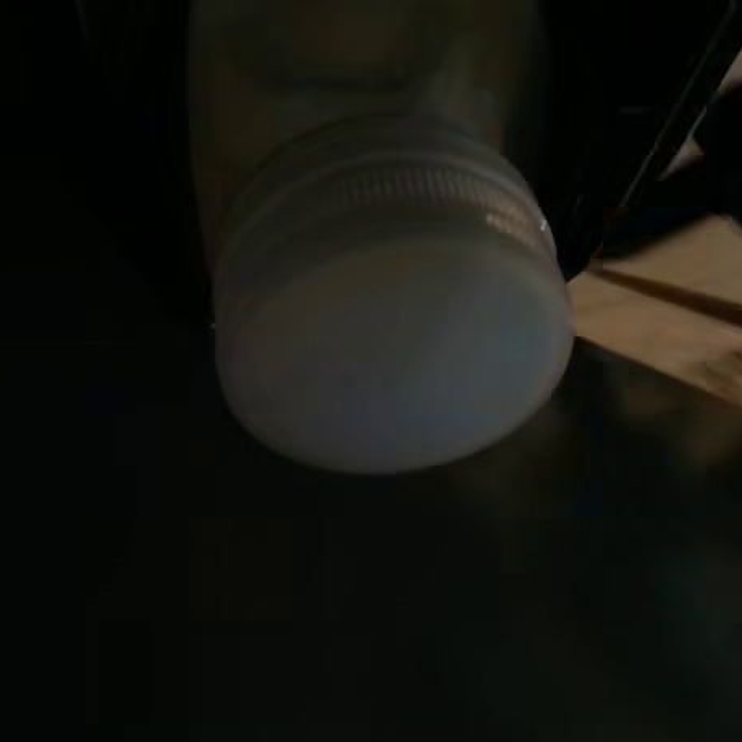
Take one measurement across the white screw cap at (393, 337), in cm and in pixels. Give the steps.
Real span ≈ 3.8 cm
Edge pixels: (354, 117), (417, 467)
Span in pixels = sqrt((417 - 354)^2 + (467 - 117)^2) = 356 px
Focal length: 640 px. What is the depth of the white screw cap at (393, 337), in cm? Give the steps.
Depth = focal length * real span / span in pixels = 640 * 3.8 / 356 = 6.8 cm
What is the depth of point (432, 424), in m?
0.068
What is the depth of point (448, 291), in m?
0.060
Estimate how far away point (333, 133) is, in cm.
6.3
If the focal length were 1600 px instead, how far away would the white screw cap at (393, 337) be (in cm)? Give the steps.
Depth = focal length * real span / span in pixels = 1600 * 3.8 / 356 = 17.1 cm
